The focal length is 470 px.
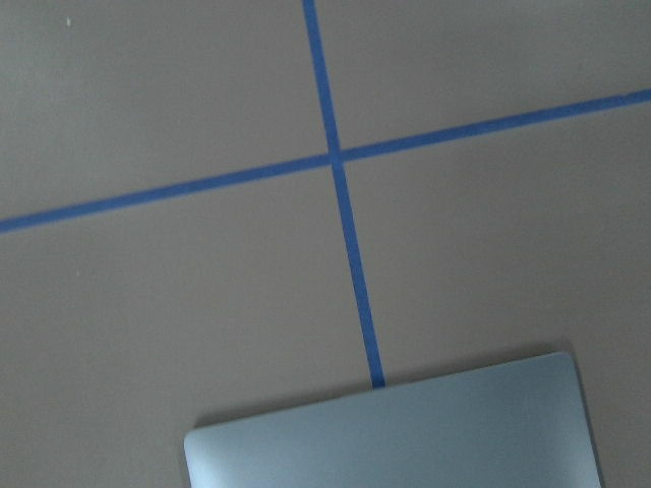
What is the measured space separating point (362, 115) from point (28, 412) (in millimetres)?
365

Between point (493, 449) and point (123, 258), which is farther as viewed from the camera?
point (123, 258)

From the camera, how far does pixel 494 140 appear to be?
38.2 centimetres

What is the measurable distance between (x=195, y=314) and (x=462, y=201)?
23.4cm

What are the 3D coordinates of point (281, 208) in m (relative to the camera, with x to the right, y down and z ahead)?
(-0.036, -0.030, 0.385)

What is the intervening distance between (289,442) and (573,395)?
8.72 inches

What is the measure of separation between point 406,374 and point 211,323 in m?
0.162

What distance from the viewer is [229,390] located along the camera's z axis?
380mm

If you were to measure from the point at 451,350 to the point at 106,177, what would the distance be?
1.030ft

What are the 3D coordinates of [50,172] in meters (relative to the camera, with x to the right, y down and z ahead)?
(-0.228, -0.061, 0.391)

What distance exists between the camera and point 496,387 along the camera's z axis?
36.4cm

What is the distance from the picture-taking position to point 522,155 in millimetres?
381

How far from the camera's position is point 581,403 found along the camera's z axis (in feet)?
1.188

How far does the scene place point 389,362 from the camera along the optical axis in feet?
1.237

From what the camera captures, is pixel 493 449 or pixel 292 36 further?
pixel 292 36

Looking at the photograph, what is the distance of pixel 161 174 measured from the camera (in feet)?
1.274

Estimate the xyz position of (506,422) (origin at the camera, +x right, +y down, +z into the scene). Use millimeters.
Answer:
(139, 136, 362)

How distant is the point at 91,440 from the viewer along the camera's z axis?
0.381m

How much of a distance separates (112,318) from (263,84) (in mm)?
228

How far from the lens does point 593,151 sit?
0.379 metres
